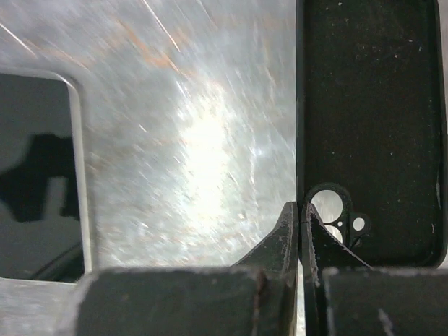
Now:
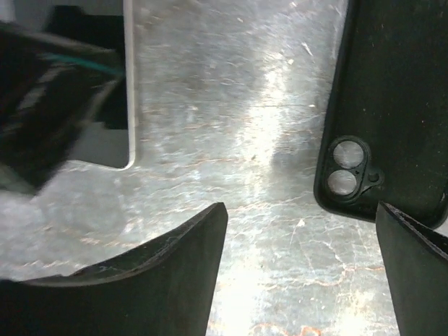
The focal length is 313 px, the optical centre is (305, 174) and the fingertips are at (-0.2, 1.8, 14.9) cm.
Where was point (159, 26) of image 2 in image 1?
[109, 166]
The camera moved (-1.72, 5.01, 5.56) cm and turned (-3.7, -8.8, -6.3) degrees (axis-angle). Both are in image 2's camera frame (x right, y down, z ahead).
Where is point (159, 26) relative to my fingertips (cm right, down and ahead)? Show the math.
Same point in image 1: (109, 166)
Lens distortion: small
Without the rotation = (109, 166) rotated by (3.7, 8.8, 6.3) degrees = (172, 130)
Shift in y = 130 - 26 = 104 px
Pixels from centre = 130 - 174 = -44 px
Depth = (focal length * move down - pixels from centre * move ahead) / shift = (313 * 5.01 - (-44) * 5.56) / 104 = (1568.13 - (-244.64)) / 104 = 1812.77 / 104 = 17.4 cm
Right of the camera ~ -8.3 cm
Down from the camera ~ -8.4 cm
From the fingertips = (right, down, depth) - fingertips = (-8.3, -8.4, 17.4) - (-0.2, 1.8, 14.9) = (-8.1, -10.2, 2.5) cm
Between the fingers? no
